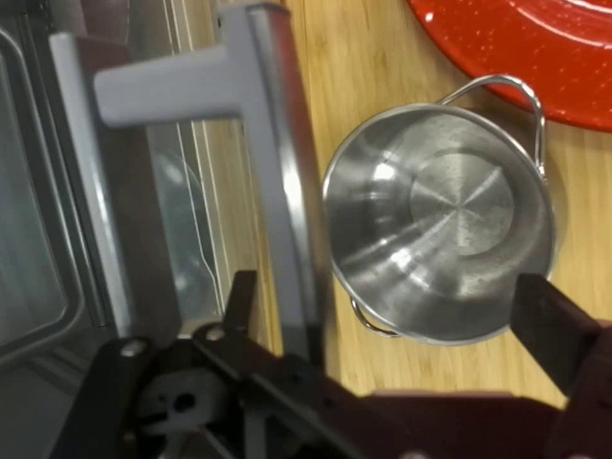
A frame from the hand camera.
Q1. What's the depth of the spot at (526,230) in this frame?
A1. approx. 23.0 cm

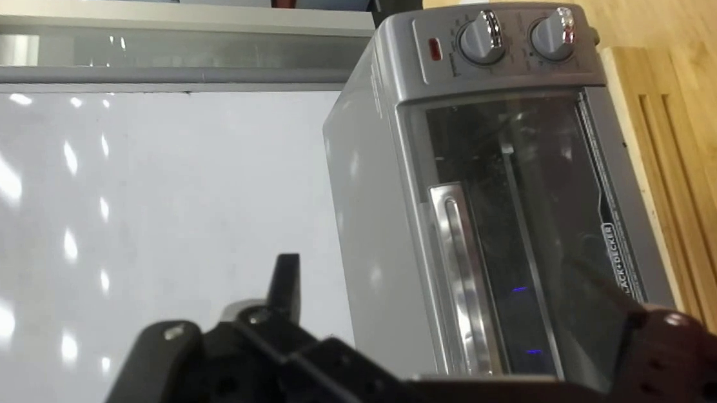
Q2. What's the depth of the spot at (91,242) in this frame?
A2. approx. 75.8 cm

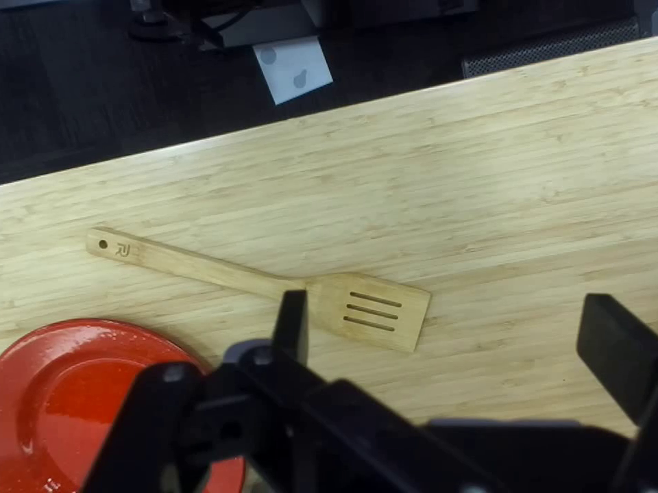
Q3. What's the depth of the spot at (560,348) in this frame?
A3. approx. 42.1 cm

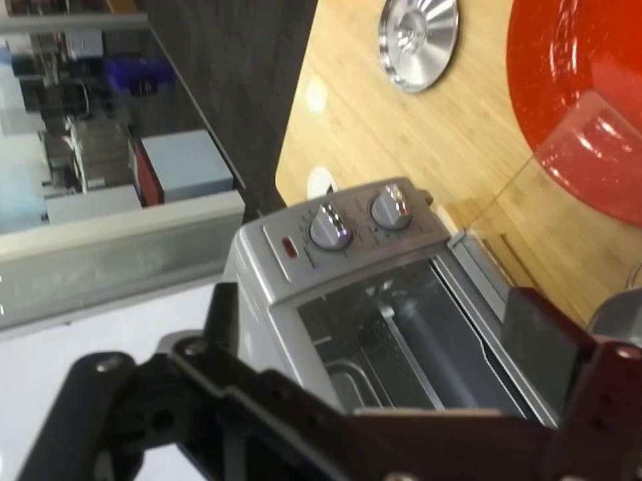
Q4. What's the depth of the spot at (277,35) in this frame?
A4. approx. 173.4 cm

